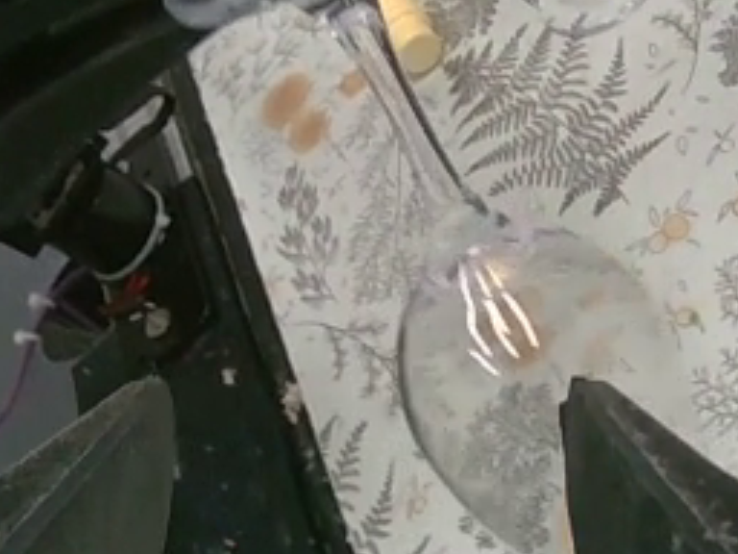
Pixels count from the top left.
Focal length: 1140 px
**Question:** What is the distance between the camera and the spot at (713, 549)?
A. 88 mm B. 47 mm
**Answer:** A

**Question:** What is the distance between the camera and the spot at (110, 258)?
A. 348 mm B. 91 mm C. 680 mm D. 178 mm
**Answer:** C

**Question:** What is the distance between the camera and the spot at (627, 15)?
A. 547 mm B. 848 mm
**Answer:** A

**Question:** What is the distance between the camera and the spot at (30, 113)?
A. 271 mm B. 131 mm
**Answer:** A

